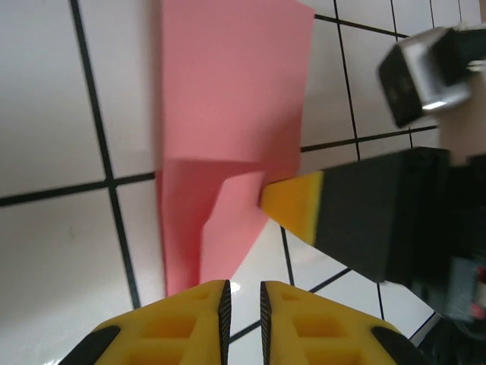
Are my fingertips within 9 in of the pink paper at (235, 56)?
Yes
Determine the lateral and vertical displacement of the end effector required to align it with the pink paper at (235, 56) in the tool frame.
Left: 0.2 in and up: 2.4 in
